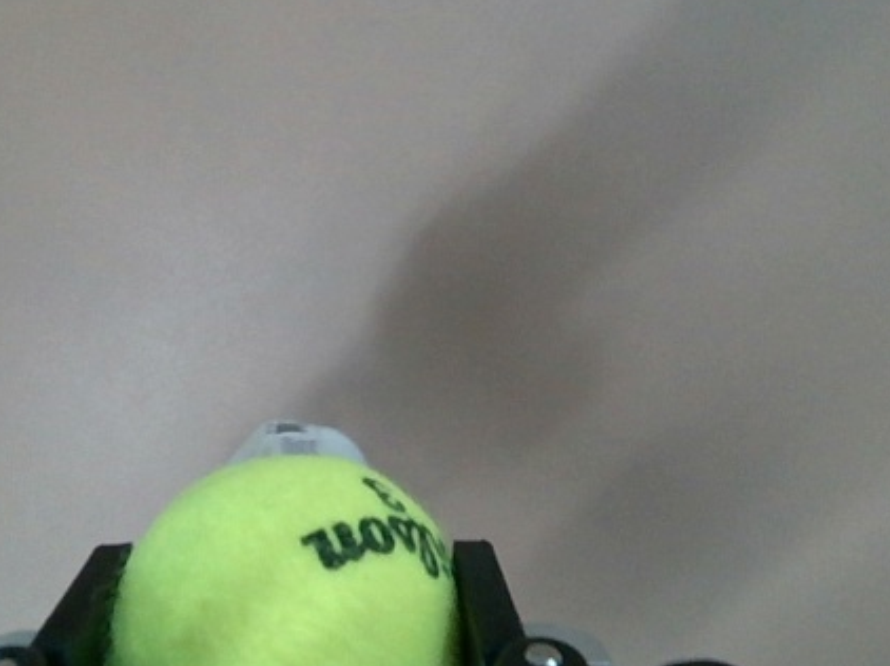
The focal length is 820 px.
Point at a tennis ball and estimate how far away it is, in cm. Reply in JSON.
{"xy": [287, 612], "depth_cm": 12.1}
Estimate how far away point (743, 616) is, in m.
0.529
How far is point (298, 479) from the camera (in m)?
0.144
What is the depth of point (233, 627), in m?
0.121
